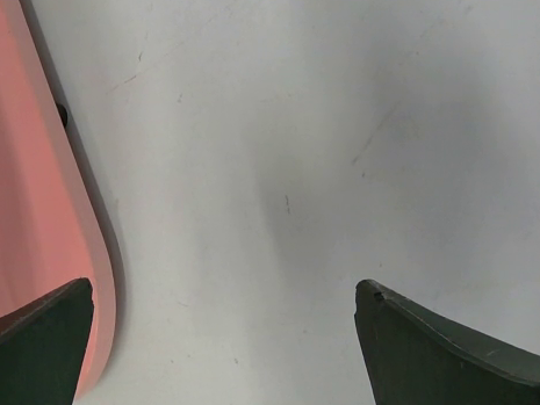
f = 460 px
Q1. How much reach is still needed along the approach axis to get level with the pink board @ (9, 222)?
A1. 12.1 cm

Q2. Do we move right or left to line up with the pink board @ (9, 222)?
A2. Left

